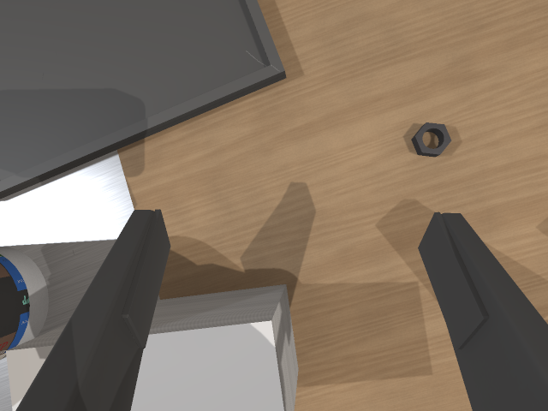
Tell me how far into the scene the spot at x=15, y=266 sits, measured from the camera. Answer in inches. About 8.2 in
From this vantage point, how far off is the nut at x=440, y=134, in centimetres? About 19.4 cm
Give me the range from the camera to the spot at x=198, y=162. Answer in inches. About 8.4 in
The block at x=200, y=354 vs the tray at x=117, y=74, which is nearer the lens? The block
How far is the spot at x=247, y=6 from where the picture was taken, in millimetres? About 201 mm
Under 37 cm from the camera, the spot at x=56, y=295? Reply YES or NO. YES
